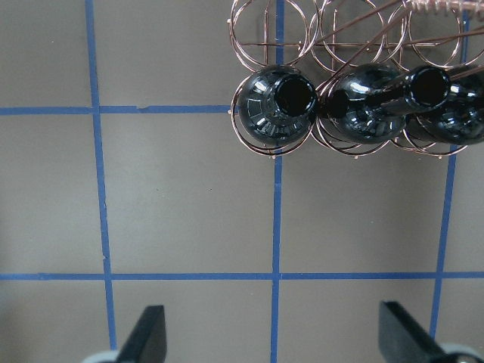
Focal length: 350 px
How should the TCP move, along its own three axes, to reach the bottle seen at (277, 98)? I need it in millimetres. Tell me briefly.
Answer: 9 mm right, 104 mm up and 65 mm forward in the gripper frame.
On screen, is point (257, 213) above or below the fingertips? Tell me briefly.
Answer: Point (257, 213) appears above the fingertips in the 2D image.
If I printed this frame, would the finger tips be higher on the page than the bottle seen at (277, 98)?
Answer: No.
